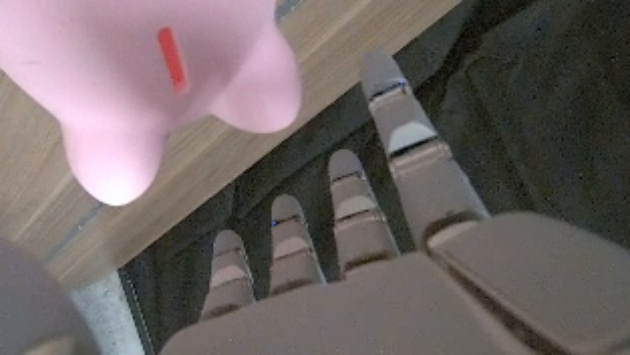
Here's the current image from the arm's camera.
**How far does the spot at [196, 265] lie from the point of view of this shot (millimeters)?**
830 millimeters

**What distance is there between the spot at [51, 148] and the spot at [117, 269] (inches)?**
25.7 inches

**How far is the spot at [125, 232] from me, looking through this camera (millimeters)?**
700 millimeters

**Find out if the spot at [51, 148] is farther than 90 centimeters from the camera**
no

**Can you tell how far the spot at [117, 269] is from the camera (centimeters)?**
93.7 centimeters

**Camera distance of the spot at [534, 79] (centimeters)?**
54.0 centimeters

